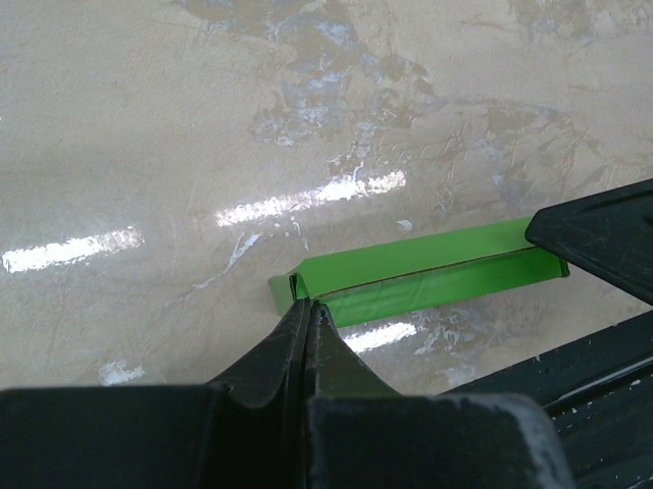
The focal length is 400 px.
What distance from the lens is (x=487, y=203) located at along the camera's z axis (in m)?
0.268

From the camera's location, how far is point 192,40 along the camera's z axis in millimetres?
231

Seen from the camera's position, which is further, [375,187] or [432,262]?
[375,187]

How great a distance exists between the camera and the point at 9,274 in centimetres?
19.9

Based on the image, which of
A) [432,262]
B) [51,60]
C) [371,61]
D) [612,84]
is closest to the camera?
[432,262]

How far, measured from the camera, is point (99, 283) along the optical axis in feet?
0.683

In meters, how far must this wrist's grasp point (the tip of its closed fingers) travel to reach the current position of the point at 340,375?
0.067

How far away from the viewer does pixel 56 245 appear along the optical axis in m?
0.205

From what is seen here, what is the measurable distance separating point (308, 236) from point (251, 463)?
0.617 ft

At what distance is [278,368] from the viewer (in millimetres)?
86

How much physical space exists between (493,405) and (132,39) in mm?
264

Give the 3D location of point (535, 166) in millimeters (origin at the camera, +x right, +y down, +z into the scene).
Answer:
(143, -58, 280)

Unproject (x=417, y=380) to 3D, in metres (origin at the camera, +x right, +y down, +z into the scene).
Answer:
(0.052, 0.082, 0.245)

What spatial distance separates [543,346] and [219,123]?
254 millimetres

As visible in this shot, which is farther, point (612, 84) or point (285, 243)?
point (612, 84)

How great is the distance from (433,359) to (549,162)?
164 millimetres

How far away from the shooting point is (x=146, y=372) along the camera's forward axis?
20.9 centimetres

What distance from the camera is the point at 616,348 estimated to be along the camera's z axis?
11.11 inches

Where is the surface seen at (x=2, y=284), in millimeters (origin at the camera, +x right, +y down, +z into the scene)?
(-166, 19, 198)

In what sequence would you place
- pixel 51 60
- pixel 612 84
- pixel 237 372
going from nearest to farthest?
1. pixel 237 372
2. pixel 51 60
3. pixel 612 84

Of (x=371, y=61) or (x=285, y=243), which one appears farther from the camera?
(x=371, y=61)

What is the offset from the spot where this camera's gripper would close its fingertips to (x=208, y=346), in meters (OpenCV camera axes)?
(-0.060, 0.030, 0.070)

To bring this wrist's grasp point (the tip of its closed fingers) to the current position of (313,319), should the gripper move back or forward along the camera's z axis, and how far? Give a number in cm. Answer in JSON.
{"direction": "back", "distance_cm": 2.3}

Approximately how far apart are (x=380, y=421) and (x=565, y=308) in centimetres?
29.2

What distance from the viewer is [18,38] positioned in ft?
0.688

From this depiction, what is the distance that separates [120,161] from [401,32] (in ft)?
0.641

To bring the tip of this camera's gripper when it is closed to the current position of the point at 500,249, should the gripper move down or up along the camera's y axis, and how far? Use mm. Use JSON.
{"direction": "up", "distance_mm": 24}
